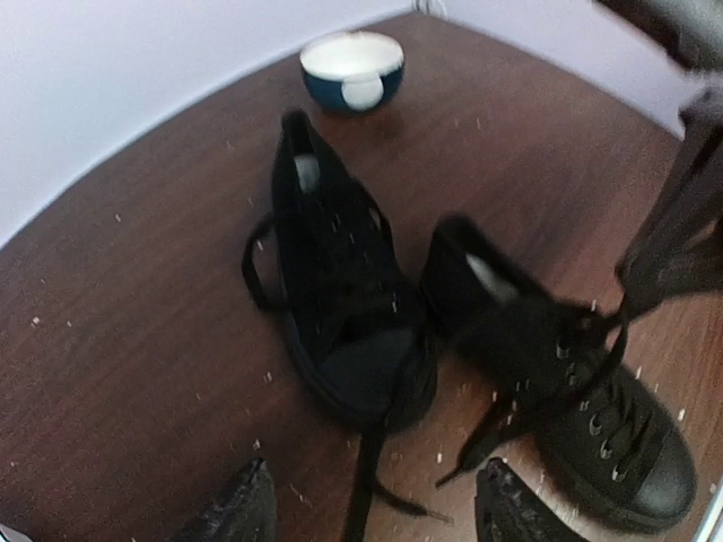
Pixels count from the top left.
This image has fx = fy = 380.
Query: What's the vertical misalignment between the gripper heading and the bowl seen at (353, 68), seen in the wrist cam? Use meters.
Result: up: 0.147 m
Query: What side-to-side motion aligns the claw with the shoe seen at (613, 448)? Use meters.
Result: right: 0.133 m
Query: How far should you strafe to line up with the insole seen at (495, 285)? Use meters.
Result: right: 0.070 m
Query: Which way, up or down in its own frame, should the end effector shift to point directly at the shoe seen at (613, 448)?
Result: down
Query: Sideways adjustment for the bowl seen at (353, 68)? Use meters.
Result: left: 0.025 m
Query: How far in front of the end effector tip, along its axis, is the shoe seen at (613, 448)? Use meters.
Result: 0.053 m
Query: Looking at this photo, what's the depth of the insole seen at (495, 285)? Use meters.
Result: 0.213 m
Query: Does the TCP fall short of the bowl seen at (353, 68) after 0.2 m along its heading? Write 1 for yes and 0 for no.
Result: 1
